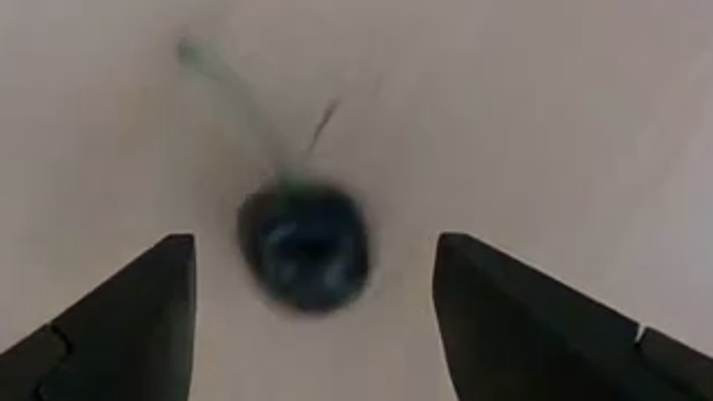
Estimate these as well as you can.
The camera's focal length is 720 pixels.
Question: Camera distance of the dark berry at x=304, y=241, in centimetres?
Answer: 13cm

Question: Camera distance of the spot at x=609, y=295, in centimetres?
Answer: 16cm

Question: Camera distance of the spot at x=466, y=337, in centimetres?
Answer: 9cm

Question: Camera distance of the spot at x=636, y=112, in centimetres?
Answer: 16cm

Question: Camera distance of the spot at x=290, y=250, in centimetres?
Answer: 13cm

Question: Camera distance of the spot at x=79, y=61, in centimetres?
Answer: 13cm

